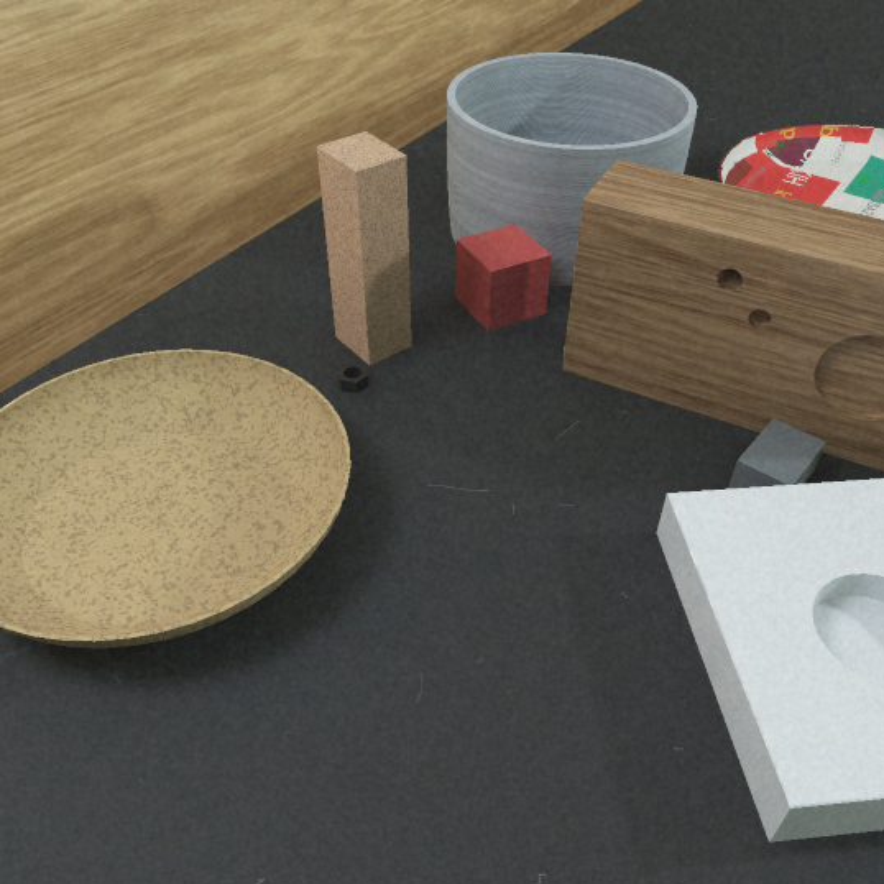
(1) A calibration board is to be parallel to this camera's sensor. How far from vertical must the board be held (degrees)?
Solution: ~42°
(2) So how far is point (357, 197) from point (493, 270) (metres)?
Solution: ~0.084 metres
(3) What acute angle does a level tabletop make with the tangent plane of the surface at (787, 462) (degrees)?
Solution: ~0°
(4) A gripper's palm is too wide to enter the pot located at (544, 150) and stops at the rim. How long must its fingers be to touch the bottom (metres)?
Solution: ~0.074 metres
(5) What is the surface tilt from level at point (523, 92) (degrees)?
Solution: ~89°
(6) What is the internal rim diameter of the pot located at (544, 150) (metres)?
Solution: ~0.122 metres
